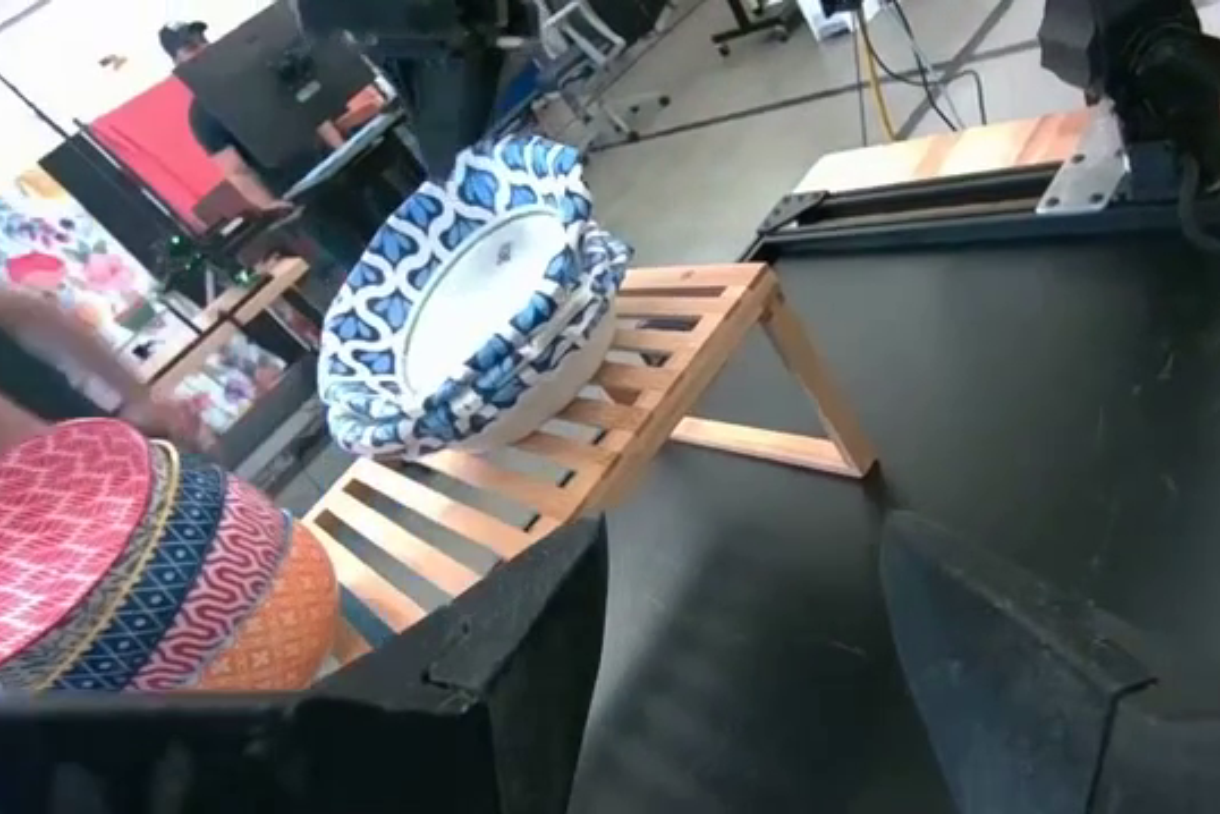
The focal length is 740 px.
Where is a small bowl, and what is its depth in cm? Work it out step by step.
Pixel: (470, 316)
Edge pixels: (342, 446), (590, 198)
Size in pixels = sqrt((590 - 342)^2 + (446 - 198)^2) = 351 px
Real size ≈ 18.3 cm
Distance from the camera = focal length * real size / size in pixels = 740 * 18.3 / 351 = 38.6 cm
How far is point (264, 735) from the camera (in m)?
0.035
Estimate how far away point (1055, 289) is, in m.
0.515
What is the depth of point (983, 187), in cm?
62.4
